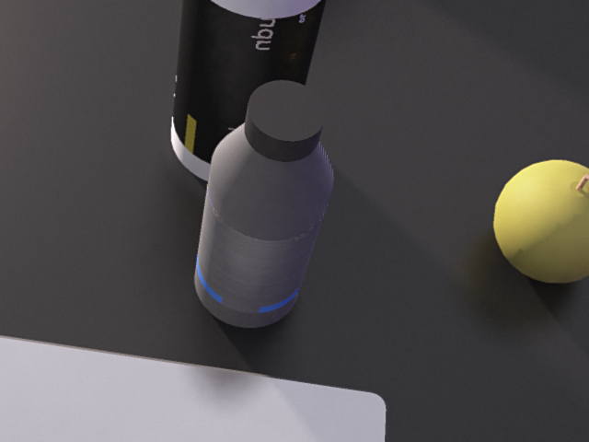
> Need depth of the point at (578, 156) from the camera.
about 0.567 m
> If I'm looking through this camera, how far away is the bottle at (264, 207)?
about 0.396 m
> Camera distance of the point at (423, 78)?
about 0.582 m
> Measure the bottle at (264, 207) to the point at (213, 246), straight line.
about 0.046 m
